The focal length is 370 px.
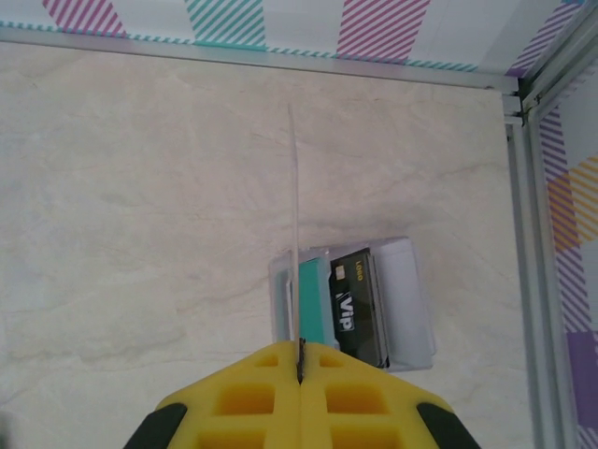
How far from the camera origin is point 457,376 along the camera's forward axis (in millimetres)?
324

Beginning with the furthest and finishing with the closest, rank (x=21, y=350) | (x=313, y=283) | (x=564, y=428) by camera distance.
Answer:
(x=564, y=428) > (x=21, y=350) > (x=313, y=283)

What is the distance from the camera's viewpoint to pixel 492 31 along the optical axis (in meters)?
0.40

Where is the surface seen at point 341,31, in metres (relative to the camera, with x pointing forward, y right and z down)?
(0.412, 0.053, -0.219)

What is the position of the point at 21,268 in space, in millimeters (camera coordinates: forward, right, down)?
(348, -261, 41)

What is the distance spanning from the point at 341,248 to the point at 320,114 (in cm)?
16.6

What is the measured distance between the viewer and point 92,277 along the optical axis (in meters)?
0.35

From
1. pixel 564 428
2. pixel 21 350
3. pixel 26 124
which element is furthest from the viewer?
pixel 26 124

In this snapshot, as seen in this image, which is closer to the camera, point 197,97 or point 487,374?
point 487,374

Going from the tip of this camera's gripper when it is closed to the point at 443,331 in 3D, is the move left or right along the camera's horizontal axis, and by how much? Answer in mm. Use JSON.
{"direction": "right", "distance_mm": 135}

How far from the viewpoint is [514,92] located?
0.44 metres

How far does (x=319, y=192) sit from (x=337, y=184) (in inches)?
0.84

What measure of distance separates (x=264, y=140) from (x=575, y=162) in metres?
0.34

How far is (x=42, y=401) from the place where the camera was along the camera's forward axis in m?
0.31

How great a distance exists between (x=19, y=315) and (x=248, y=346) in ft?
0.70

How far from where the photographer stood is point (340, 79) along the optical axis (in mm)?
424

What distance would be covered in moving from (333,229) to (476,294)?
149 millimetres

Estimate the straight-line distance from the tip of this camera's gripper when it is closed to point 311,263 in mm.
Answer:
218

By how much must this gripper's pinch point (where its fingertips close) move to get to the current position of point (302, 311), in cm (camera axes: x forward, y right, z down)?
(21.8, 0.5, 3.8)

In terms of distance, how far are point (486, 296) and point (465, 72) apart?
0.27m

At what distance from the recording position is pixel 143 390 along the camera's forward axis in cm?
31.6

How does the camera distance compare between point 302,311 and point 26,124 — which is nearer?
point 302,311

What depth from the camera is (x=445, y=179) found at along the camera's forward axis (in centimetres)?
38.6

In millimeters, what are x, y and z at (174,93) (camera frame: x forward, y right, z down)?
(414, -136, -150)

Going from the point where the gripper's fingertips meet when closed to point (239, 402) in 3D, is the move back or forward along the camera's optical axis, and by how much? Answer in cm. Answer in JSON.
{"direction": "back", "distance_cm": 2.2}

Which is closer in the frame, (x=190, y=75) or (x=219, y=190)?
(x=219, y=190)

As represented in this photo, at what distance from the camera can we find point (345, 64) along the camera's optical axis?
17.12 inches
